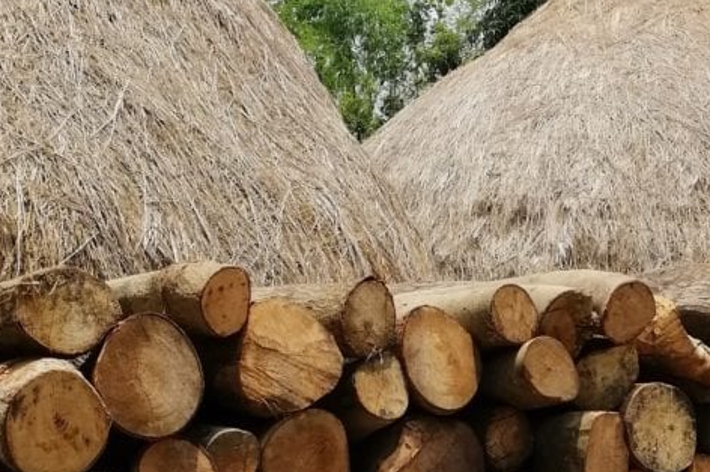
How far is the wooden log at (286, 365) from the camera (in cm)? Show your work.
Endpoints: (214, 360), (344, 360)
True span ~ 30.8 cm
Apparent span = 344 - 214 = 130 px
Focal length ~ 1540 px
Distance from the camera = focal length * true span / apparent span = 1540 * 30.8 / 130 = 364.9 cm
